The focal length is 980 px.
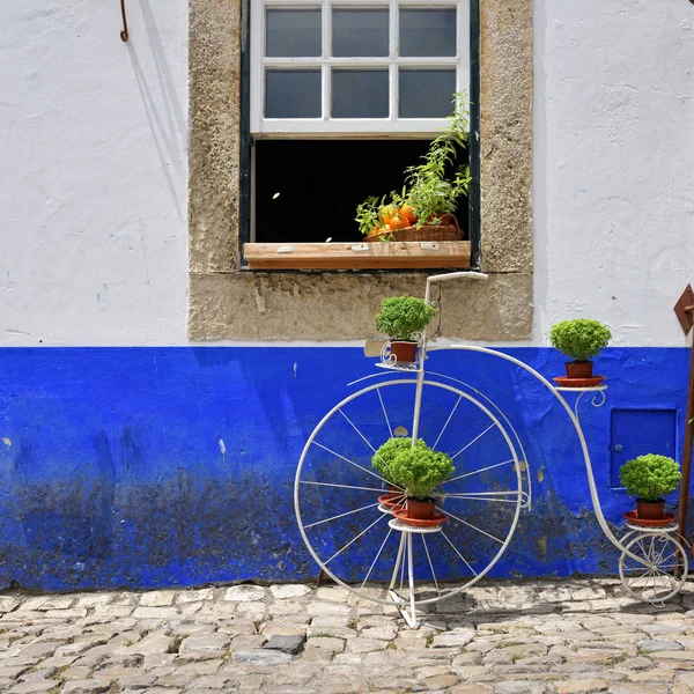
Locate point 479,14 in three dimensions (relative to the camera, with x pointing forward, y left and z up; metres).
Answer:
(4.97, -0.67, 1.68)

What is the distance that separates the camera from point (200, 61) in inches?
195

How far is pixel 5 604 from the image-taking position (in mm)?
4805

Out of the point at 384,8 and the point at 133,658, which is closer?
the point at 133,658

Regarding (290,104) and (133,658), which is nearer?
(133,658)

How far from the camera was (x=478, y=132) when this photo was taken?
498cm

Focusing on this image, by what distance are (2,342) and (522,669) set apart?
2.97 m

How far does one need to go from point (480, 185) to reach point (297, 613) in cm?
228

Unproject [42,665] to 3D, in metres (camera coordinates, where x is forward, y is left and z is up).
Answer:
(3.87, 1.20, -1.25)

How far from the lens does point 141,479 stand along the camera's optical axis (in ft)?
16.2

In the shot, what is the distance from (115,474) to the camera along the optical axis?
4.95m

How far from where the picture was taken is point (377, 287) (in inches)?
195

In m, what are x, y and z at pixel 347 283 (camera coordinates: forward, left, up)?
(4.95, 0.00, 0.32)

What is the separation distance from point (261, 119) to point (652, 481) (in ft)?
8.54

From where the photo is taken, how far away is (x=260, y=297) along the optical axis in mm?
4945

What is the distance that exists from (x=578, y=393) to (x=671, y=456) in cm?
58

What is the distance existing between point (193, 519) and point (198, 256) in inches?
52.1

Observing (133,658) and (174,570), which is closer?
(133,658)

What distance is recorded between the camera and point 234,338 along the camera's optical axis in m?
4.95

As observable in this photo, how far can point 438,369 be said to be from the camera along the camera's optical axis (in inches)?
194

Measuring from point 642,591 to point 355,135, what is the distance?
268 centimetres
